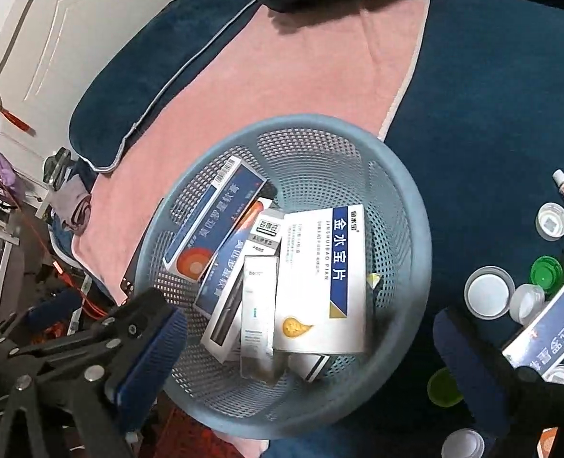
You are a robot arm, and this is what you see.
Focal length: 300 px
Can you tell how much farther the camera is from the surface at (192, 254) than from the surface at (478, 451)? A rough figure will do. Tell me briefly.
It's 14 cm deeper.
I'd like to know how much farther the surface at (149, 446) is than the surface at (388, 61) from where the camera is. A rough figure will do. Tell me briefly.
My estimate is 48 cm.
does the surface at (455, 49) sit closer to the lens than the surface at (470, 216) does
Reply YES or NO.
NO
Check whether the distance from the camera to the surface at (479, 217) is below 13 cm. Reply YES or NO.
NO
how far between the surface at (149, 446) and the surface at (455, 49)
A rough figure will do. Tell me briefly.
approx 138 cm
